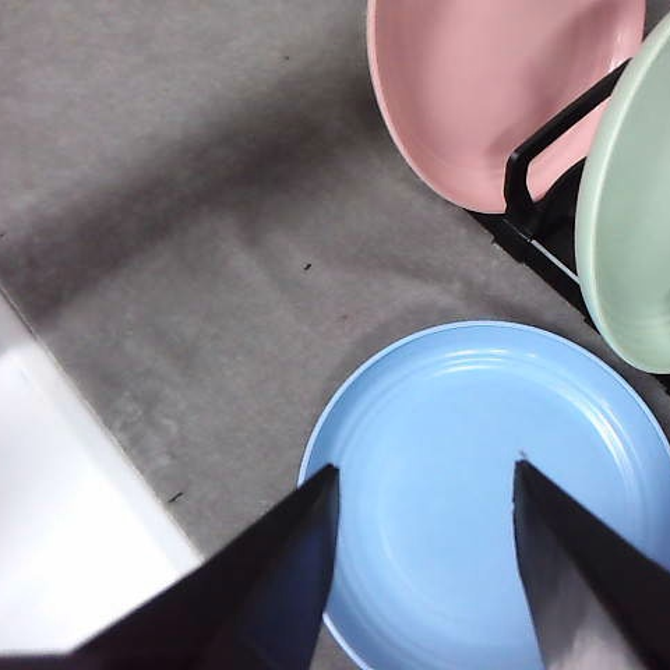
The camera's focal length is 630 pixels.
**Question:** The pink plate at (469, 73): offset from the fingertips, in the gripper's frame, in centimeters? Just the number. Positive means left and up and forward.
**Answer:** -2.8, 8.0, 30.4

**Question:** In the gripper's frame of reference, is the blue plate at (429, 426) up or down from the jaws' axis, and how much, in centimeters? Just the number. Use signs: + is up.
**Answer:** -10.7

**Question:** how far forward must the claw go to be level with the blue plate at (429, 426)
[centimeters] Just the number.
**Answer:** 21.1

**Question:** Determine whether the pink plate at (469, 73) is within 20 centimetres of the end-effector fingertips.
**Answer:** No.

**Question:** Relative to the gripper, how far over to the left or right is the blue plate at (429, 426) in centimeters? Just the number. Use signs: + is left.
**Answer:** -0.3

